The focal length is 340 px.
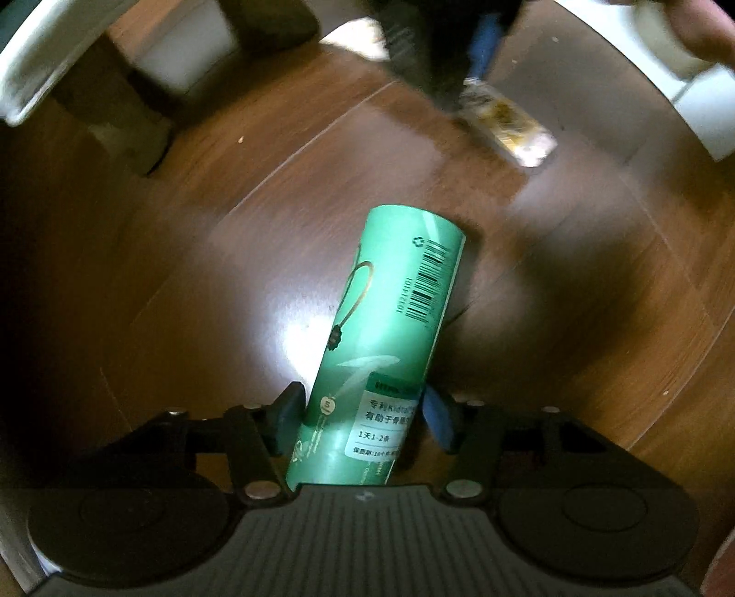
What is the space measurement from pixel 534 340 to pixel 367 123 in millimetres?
149

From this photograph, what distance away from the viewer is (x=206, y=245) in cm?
19.2

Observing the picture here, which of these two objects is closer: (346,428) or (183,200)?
(346,428)

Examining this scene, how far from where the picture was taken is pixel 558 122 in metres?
0.157

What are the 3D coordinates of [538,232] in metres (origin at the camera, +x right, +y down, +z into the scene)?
(0.089, -0.037, 0.158)

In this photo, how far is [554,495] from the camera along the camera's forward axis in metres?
0.051

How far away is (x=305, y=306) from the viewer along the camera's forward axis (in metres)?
0.179

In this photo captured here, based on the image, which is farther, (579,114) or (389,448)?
(579,114)

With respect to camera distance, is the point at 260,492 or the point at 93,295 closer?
the point at 260,492

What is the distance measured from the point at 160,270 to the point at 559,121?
0.267 m

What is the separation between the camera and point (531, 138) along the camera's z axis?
15.2 cm

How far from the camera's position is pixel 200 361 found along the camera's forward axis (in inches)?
7.46

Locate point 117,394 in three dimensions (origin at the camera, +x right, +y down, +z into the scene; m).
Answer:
(-0.184, 0.068, 0.200)

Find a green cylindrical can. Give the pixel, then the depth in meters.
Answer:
[386,340], 0.122 meters

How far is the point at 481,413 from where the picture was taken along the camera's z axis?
94 mm

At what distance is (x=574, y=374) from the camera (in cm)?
15.1

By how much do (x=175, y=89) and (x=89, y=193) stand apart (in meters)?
0.120

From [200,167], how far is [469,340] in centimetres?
19.8
